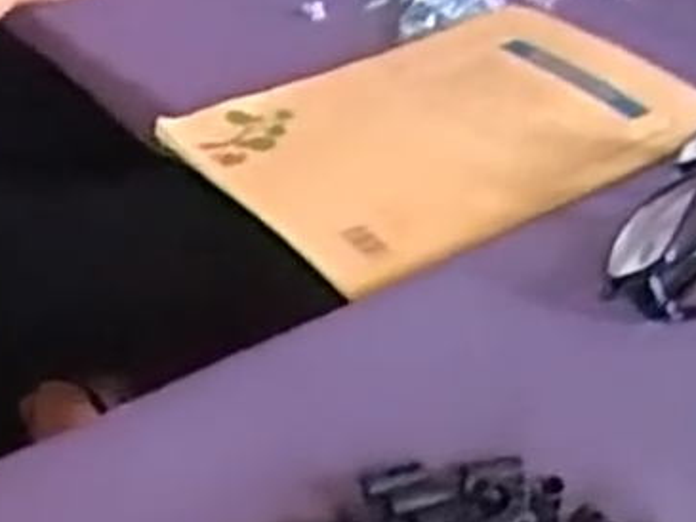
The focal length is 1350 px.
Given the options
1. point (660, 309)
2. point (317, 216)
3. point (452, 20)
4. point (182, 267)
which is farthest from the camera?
point (452, 20)

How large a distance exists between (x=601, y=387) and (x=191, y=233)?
232mm

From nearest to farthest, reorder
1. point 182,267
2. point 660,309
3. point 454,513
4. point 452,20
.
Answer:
1. point 454,513
2. point 660,309
3. point 182,267
4. point 452,20

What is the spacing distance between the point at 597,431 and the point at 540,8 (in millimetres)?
299

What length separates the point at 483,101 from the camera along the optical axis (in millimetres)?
605

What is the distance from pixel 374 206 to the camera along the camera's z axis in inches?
21.26

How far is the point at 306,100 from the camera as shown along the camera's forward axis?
0.60 m

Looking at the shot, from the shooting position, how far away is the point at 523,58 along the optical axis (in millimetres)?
649

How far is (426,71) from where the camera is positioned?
631mm

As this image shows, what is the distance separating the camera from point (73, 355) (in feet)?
2.14

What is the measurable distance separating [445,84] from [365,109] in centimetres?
4.9

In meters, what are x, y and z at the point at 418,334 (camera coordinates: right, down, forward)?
(0.024, 0.025, 0.470)

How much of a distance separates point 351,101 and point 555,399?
7.23 inches

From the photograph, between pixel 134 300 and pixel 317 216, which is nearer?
pixel 317 216

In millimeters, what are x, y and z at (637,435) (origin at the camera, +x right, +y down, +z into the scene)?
(100, 60, 478)

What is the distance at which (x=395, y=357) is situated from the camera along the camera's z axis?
47.0cm

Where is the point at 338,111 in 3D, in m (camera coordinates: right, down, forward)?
(-0.004, -0.065, 0.591)

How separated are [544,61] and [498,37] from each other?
2.8cm

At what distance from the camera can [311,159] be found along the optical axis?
1.861 ft

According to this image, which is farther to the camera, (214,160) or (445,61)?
(445,61)

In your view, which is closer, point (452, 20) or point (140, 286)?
point (140, 286)

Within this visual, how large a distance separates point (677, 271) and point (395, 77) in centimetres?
19.3

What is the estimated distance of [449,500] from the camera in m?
0.38
